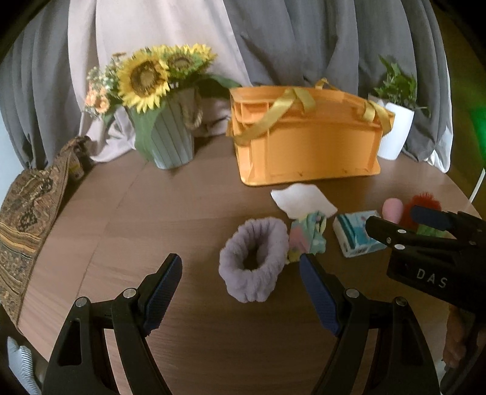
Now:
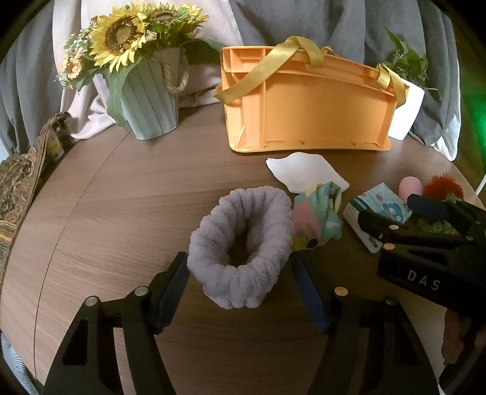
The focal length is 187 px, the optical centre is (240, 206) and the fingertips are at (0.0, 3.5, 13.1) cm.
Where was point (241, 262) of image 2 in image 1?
[253, 267]
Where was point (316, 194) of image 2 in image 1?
[306, 221]
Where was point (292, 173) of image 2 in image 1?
[291, 202]
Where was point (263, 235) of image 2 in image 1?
[268, 250]
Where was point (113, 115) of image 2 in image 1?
[141, 150]
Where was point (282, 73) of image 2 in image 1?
[282, 121]
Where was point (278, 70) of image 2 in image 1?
[279, 119]
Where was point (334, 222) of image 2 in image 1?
[319, 240]
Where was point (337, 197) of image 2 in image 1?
[323, 222]
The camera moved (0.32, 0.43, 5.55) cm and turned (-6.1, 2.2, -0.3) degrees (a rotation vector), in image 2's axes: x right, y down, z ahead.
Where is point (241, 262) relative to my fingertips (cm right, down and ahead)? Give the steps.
Match in image 1: (253, 267)
Lens distortion: too large to triangulate
Depth by eye ≈ 14.3 cm
Right of the camera = (x - centre x) × depth / focal length = (241 - 240) × 14.3 / 187 = 0.1 cm
Down from the camera = (y - centre y) × depth / focal length = (262 - 206) × 14.3 / 187 = 4.3 cm
Offset = (right, down, depth) - fingertips = (0.1, 4.3, 14.3) - (0.0, 3.5, 13.1) = (0.1, 0.8, 1.2) cm
Is that point where the fingertips would close? maybe
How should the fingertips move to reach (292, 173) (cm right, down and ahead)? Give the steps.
Match in image 1: (291, 202)
Lens distortion: small
Without the rotation = (291, 202) rotated by (6.1, -2.2, 0.3) degrees = (284, 182)
Shift in y = 182 - 173 = 9 px, too small to triangulate
Depth by eye ≈ 20.5 cm
Right of the camera ≈ 5.9 cm
Down from the camera ≈ -3.8 cm
Offset = (right, down, depth) - fingertips = (5.9, -3.8, 20.5) - (0.0, 3.5, 13.1) = (5.9, -7.3, 7.4) cm
Is that point where the fingertips would close? no
